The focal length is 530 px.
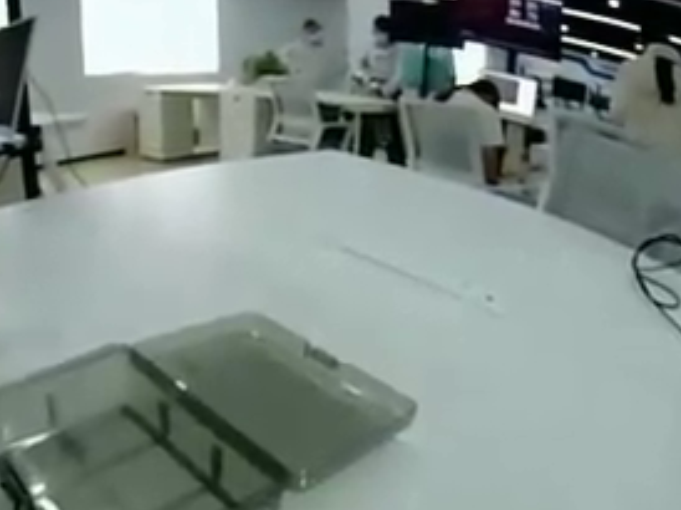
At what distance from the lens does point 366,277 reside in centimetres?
59.3

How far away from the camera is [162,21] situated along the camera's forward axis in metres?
5.03

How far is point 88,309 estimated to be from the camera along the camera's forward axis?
45.1cm

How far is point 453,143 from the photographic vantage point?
2.24m

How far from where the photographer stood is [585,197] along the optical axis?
1147 mm

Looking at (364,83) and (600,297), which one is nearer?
(600,297)

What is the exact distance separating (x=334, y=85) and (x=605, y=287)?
4198 millimetres

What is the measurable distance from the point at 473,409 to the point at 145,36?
552.3cm

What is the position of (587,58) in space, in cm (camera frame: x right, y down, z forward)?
(327.6, -259.7, 590.0)

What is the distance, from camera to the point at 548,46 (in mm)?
2472

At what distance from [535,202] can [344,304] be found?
6.153ft

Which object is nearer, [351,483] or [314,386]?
[351,483]

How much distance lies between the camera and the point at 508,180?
2.41 meters

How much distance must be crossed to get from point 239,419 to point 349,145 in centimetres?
363.4

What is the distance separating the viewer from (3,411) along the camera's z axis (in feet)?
0.83

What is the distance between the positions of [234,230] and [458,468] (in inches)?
18.74

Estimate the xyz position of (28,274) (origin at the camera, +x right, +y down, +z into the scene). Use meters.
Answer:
(-0.343, 0.011, 0.514)

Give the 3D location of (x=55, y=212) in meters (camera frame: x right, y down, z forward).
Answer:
(-0.436, -0.082, 0.741)

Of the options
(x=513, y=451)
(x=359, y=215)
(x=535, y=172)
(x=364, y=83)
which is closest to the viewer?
(x=513, y=451)

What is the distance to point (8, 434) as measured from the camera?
0.847ft

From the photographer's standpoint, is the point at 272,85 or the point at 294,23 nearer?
the point at 272,85

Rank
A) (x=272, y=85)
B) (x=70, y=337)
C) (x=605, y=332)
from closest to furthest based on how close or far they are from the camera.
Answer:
(x=70, y=337) → (x=605, y=332) → (x=272, y=85)

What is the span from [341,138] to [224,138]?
978 mm
